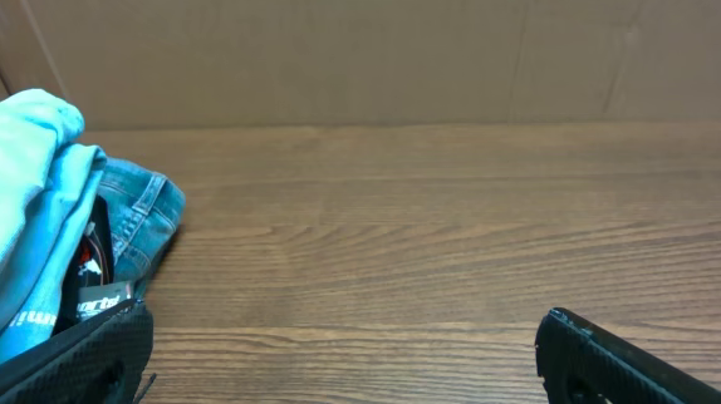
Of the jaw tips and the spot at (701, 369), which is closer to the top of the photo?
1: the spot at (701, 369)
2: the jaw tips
2

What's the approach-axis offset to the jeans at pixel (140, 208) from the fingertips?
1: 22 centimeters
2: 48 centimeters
1

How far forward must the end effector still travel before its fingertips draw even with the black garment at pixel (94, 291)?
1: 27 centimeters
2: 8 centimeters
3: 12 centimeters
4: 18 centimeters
3

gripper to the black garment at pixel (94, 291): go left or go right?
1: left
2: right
1

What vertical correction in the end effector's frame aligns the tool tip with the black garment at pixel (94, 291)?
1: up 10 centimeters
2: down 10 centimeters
2

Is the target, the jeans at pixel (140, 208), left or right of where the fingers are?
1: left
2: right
1

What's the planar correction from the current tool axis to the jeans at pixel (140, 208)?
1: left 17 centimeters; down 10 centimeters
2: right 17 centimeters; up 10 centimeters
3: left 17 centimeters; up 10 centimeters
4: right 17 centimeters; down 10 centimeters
1

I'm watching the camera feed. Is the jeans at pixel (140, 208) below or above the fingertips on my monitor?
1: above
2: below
1

